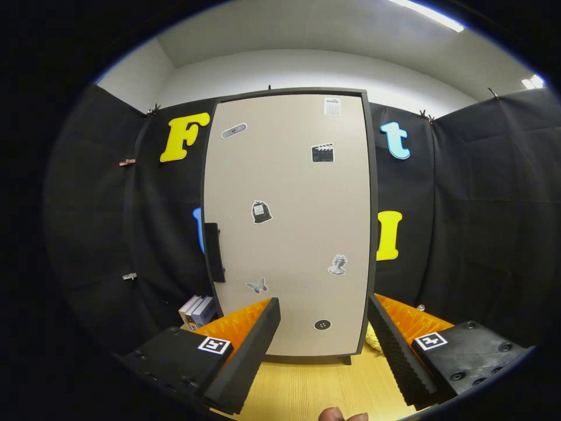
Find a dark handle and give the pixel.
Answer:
(214,252)

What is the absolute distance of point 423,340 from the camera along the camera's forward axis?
48 millimetres

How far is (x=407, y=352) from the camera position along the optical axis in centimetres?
4.9

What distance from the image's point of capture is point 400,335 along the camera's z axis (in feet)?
0.212

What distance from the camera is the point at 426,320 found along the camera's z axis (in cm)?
6.8

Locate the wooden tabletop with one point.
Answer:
(317, 386)

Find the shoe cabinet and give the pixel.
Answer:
(294,234)

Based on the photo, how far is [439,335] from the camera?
0.046 meters

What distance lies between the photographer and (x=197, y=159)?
2.751ft
